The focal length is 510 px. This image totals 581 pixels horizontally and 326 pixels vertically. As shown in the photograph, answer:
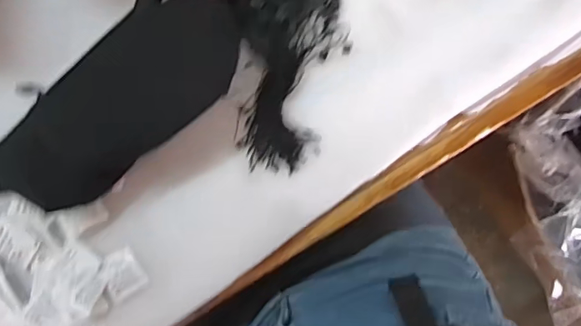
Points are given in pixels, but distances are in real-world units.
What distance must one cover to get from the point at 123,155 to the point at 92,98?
0.054 m

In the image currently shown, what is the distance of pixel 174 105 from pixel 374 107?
0.582 feet

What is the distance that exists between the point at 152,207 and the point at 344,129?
0.189m

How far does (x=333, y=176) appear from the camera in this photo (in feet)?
1.514

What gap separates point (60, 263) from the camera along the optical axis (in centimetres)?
48.3

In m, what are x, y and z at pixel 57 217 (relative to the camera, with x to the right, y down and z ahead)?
(-0.210, 0.049, 0.477)

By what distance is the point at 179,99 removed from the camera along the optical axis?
45.2 cm

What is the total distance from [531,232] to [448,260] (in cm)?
18.5

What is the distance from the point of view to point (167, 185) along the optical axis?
46.8 cm

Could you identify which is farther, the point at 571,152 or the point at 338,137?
the point at 571,152

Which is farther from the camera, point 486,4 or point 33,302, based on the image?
point 33,302

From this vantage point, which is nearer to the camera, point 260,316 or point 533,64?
point 533,64

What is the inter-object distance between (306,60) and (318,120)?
0.177 feet

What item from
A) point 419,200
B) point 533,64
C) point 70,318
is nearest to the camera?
point 533,64

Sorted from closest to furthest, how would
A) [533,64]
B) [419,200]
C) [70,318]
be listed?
[533,64], [70,318], [419,200]

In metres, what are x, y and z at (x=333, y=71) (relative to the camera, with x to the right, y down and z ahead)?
(0.039, -0.082, 0.452)

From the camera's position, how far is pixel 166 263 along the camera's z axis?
47.7 centimetres

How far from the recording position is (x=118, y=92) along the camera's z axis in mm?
451

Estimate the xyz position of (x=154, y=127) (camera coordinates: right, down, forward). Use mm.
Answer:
(-119, -31, 458)

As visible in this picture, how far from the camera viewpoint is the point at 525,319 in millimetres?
1155

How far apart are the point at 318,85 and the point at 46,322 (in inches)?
12.93

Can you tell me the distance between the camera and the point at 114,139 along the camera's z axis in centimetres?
45.5

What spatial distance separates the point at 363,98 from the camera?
0.457 metres
